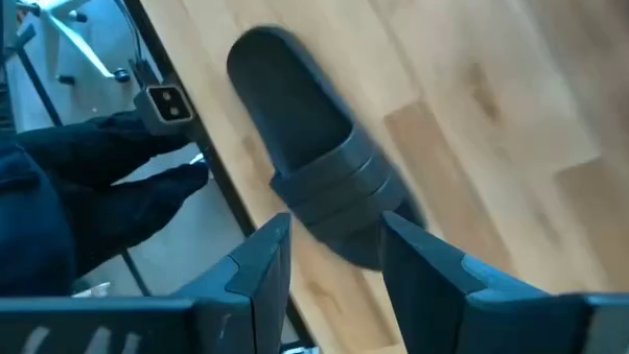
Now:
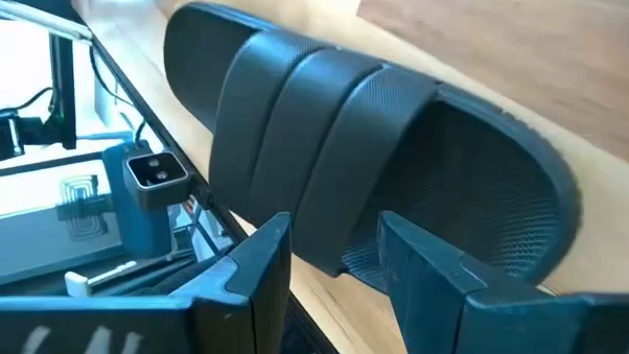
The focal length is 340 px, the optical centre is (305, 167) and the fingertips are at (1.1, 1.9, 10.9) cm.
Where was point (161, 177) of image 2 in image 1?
[173, 113]
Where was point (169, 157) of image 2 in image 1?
[177, 93]
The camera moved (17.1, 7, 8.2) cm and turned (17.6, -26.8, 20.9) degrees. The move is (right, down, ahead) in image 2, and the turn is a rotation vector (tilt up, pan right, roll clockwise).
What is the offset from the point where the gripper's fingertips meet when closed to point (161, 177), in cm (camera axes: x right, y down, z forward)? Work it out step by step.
Same point in image 1: (173, 113)
Lens distortion: small
Without the rotation = (173, 113) rotated by (-17.6, 26.8, -20.9) degrees = (344, 238)
Parallax in x = 344 − 161 = 183 px
Pixels from centre = 344 − 305 = 39 px
Depth = (focal length × move right − pixels from centre × move ahead) / parallax = (340 × 17.1 − 39 × 8.2) / 183 = (5814 − 319.8) / 183 = 5494.2 / 183 = 30.0 cm
Right of the camera = (x − centre x) × depth / focal length = (161 − 305) × 30.0 / 340 = -12.7 cm
Down from the camera = (y − centre y) × depth / focal length = (177 − 167) × 30.0 / 340 = 0.9 cm
From the fingertips = (right, down, depth) − fingertips = (-12.7, 0.9, 30.0) − (1.1, 1.9, 10.9) = (-13.8, -1.0, 19.1) cm
Would the fingertips close on that exact spot? no
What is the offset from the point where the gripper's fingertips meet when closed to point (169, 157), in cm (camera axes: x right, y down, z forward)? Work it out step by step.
Same point in image 1: (177, 93)
Lens distortion: small
Without the rotation = (177, 93) rotated by (-17.6, 26.8, -20.9) degrees = (342, 218)
Parallax in x = 342 − 169 = 173 px
Pixels from centre = 342 − 305 = 37 px
Depth = (focal length × move right − pixels from centre × move ahead) / parallax = (340 × 17.1 − 37 × 8.2) / 173 = (5814 − 303.4) / 173 = 5510.6 / 173 = 31.9 cm
Right of the camera = (x − centre x) × depth / focal length = (169 − 305) × 31.9 / 340 = -12.8 cm
Down from the camera = (y − centre y) × depth / focal length = (157 − 167) × 31.9 / 340 = -0.9 cm
From the fingertips = (right, down, depth) − fingertips = (-12.8, -0.9, 31.9) − (1.1, 1.9, 10.9) = (-13.9, -2.8, 21.0) cm
Would the fingertips close on that exact spot? no
